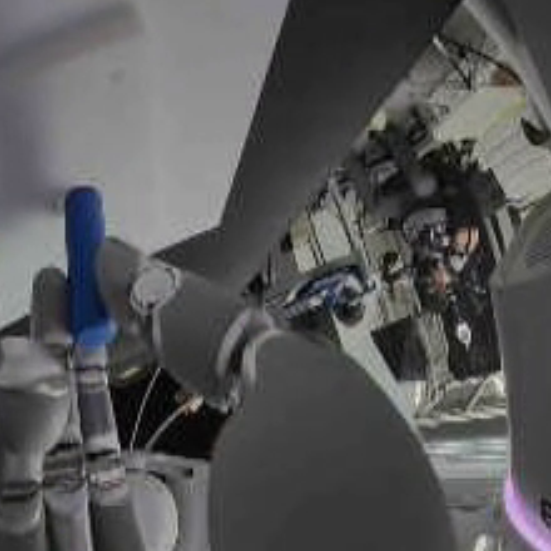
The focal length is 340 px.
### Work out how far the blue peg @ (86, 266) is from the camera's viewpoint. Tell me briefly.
Measured from the camera, the blue peg @ (86, 266) is 10.4cm away.

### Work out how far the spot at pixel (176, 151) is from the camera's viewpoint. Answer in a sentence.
Measured from the camera, the spot at pixel (176, 151) is 14.2cm away.

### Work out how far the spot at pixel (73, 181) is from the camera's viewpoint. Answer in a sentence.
Measured from the camera, the spot at pixel (73, 181) is 11.4cm away.

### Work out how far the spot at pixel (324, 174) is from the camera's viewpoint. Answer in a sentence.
Measured from the camera, the spot at pixel (324, 174) is 26.5cm away.

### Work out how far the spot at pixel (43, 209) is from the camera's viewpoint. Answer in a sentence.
Measured from the camera, the spot at pixel (43, 209) is 11.3cm away.

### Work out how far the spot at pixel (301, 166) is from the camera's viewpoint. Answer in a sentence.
Measured from the camera, the spot at pixel (301, 166) is 23.2cm away.

